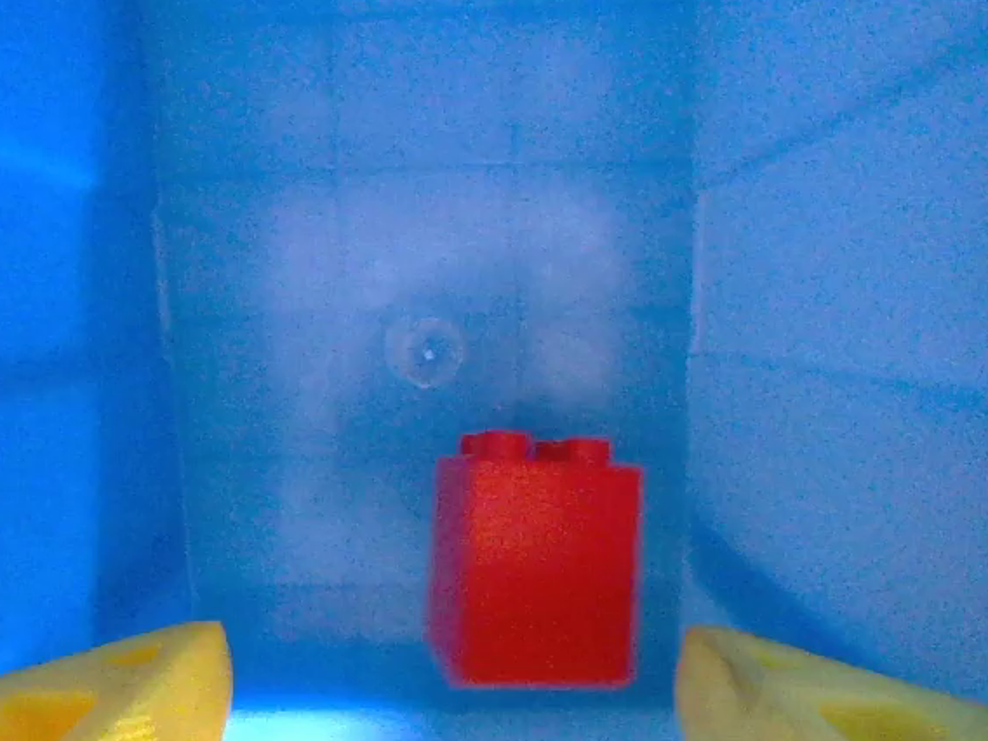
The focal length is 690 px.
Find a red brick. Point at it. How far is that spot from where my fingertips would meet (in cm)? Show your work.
Where the fingertips would meet: pixel (455, 656), depth ~ 9.4 cm
Red brick: pixel (536, 560), depth ~ 12.9 cm
Ahead = object depth - fingertip depth = 12.9 - 9.4 = 3.5 cm
Right of the fingertips ~ 1.6 cm
Down from the fingertips ~ -0.6 cm
Straight-line distance = sqrt(ahead**2 + right**2 + down**2) = sqrt(3.5**2 + 1.6**2 + (-0.6)**2) = 3.9 cm
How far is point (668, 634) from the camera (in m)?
0.171
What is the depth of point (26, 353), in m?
0.112
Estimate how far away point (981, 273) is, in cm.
8.2
